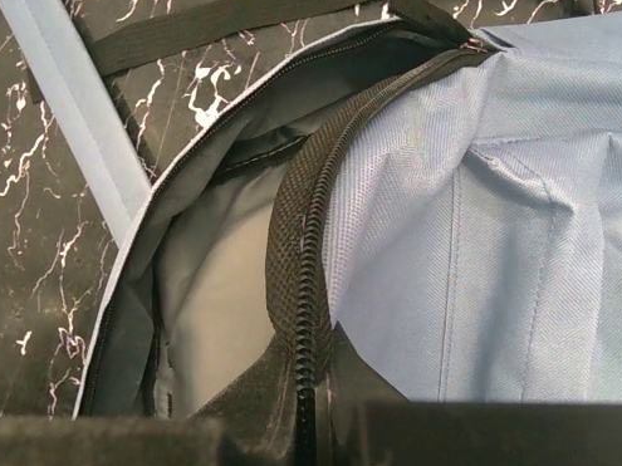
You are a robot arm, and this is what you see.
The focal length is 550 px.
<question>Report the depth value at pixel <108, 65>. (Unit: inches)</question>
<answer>about 14.6 in</answer>
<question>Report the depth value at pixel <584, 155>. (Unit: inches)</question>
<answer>about 9.9 in</answer>
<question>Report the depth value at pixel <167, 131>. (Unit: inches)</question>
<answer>about 14.3 in</answer>
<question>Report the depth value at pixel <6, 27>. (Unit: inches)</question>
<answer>about 15.2 in</answer>
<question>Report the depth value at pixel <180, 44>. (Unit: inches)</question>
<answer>about 14.4 in</answer>
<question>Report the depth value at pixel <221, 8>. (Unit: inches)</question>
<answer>about 14.3 in</answer>
